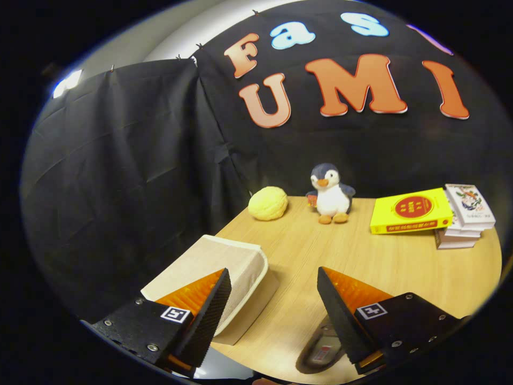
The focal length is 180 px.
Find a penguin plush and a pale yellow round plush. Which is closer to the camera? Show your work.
Penguin plush: at (334, 193), depth: about 57.7 cm
Pale yellow round plush: at (267, 203), depth: about 67.8 cm
Compare the depths: 57.7 < 67.8
Answer: penguin plush
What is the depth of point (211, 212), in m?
1.119
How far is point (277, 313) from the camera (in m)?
0.325
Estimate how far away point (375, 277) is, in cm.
32.9
